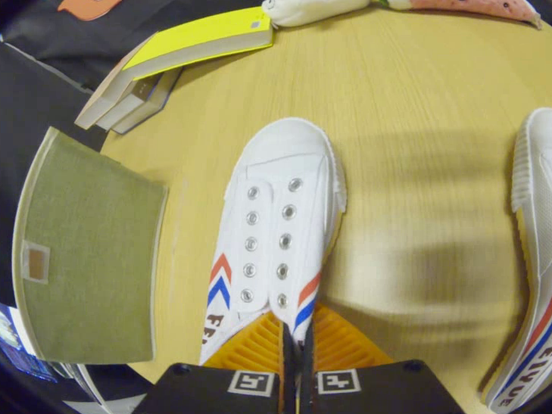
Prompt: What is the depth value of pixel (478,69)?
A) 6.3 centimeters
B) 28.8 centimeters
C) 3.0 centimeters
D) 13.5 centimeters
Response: D) 13.5 centimeters

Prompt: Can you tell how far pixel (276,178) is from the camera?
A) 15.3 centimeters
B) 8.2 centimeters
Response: A) 15.3 centimeters

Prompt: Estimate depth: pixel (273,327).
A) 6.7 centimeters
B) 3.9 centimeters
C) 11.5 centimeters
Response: C) 11.5 centimeters

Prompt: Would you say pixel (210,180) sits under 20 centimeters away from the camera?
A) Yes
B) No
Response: B) No

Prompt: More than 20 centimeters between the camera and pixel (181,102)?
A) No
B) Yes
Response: B) Yes

